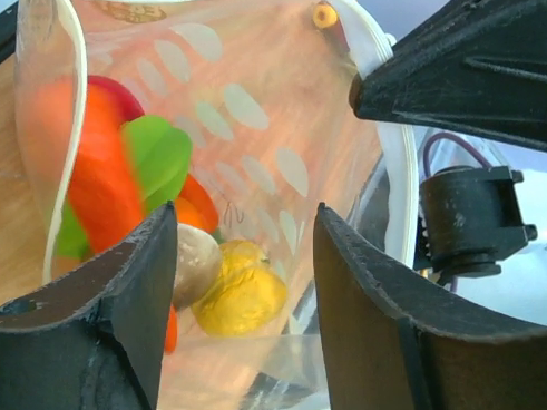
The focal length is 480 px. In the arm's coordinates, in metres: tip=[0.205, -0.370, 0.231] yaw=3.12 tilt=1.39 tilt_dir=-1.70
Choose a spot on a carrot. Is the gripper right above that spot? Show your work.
Carrot: at (204, 204)
Where the gripper would land: (73, 312)
Gap right in the picture ≈ 0.062 m
Gap up in the picture ≈ 0.069 m
Picture right, in the arm's axes = (cos(yaw), sin(yaw)) = (cos(3.12), sin(3.12)) = (-1.000, 0.022)
Picture up, in the arm's axes = (-sin(yaw), cos(yaw)) = (-0.022, -1.000)
Move = gap right × picture right + gap up × picture up = 0.062 × (-1.000, 0.022) + 0.069 × (-0.022, -1.000) = (-0.064, -0.068) m
Goal = tip + move = (0.205, -0.370) + (-0.064, -0.068) = (0.141, -0.438) m
Length of the move = √((-0.064)² + (-0.068)²) = 0.093 m
Lined up (within 0.02 m)? 0.093 ≥ 0.02, so no
